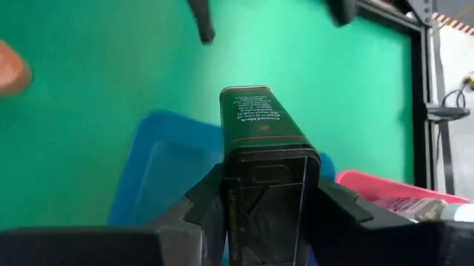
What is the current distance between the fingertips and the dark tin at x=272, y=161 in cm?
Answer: 3.6
